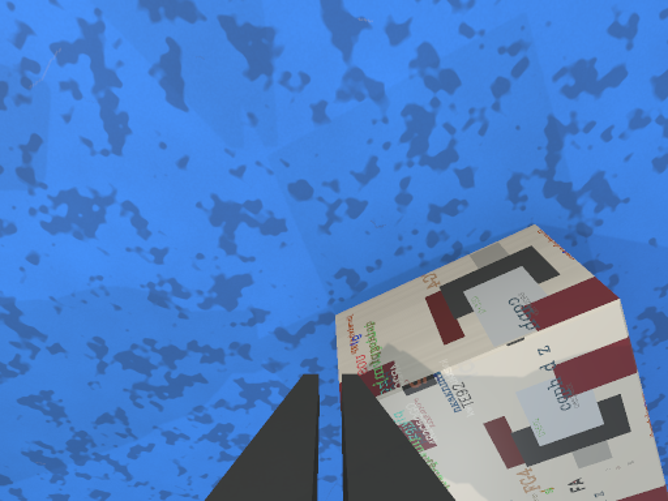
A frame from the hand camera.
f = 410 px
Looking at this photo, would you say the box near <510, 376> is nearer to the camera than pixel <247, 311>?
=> Yep
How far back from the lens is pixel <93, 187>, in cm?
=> 13 cm, roughly.
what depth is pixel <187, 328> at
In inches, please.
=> The camera is 6 in from pixel <187, 328>.
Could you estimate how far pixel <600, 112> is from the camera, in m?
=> About 0.13 m.
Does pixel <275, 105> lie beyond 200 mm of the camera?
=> Nope
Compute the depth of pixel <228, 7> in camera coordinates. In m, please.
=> 0.11 m.
